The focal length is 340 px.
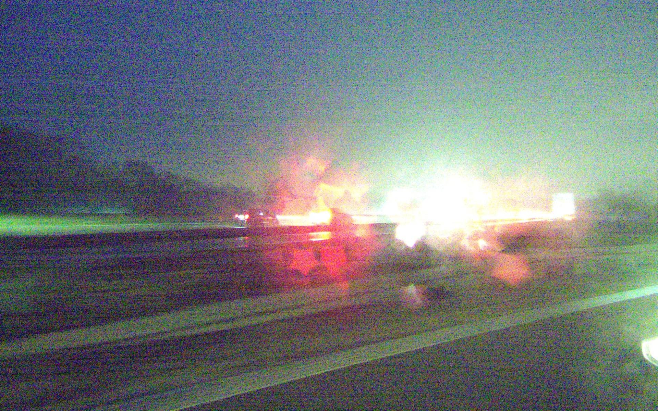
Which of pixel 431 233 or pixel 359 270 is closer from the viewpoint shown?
pixel 359 270

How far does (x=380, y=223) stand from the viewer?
1964cm

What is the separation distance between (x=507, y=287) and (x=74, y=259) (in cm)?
992

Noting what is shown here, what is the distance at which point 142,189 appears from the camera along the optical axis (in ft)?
180

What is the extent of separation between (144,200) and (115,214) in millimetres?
32488

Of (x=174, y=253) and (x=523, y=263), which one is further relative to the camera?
(x=174, y=253)

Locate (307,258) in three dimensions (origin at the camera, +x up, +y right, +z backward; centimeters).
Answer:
(-144, -70, -992)

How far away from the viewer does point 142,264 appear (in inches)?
331

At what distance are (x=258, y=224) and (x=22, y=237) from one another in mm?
6787

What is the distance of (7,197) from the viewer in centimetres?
6532

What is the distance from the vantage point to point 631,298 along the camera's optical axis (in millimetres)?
5876

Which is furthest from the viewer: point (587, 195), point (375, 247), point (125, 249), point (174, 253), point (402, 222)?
point (587, 195)

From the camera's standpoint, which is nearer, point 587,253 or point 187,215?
point 587,253

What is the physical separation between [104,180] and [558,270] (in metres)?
56.4

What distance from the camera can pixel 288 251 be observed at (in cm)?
1111

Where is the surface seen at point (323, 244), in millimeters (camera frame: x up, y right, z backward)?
(-1375, -310, -13102)

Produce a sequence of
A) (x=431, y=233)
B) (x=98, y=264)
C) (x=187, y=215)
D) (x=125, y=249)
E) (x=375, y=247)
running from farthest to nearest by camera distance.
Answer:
(x=187, y=215) → (x=431, y=233) → (x=375, y=247) → (x=125, y=249) → (x=98, y=264)

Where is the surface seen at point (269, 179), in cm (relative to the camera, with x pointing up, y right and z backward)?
(105, -236, -1285)

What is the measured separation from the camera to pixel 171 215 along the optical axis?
96.2 feet

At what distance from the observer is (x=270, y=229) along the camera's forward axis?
12.9 m

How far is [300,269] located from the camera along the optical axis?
8.42 metres

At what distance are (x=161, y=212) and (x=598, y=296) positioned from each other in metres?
29.7

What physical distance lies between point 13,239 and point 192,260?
365cm
